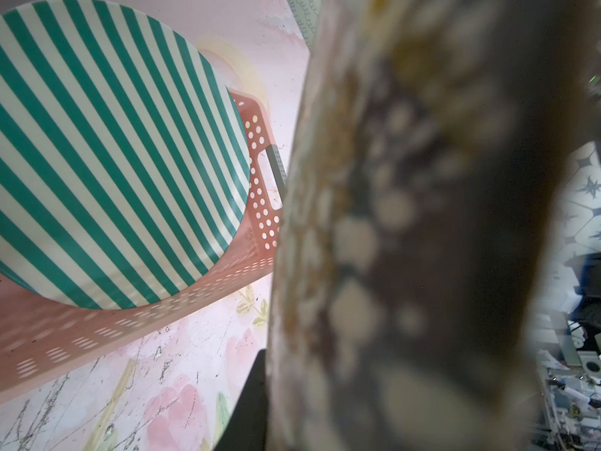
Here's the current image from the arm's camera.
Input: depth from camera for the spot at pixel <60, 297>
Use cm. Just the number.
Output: 19.5
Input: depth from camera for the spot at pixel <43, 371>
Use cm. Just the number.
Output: 14.1
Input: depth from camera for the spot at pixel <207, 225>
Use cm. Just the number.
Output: 30.5
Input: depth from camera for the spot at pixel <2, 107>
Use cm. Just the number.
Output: 15.9
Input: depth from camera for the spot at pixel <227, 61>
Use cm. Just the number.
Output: 43.0
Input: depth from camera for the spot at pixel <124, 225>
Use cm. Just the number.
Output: 22.9
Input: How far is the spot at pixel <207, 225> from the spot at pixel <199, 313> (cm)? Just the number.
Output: 9.8
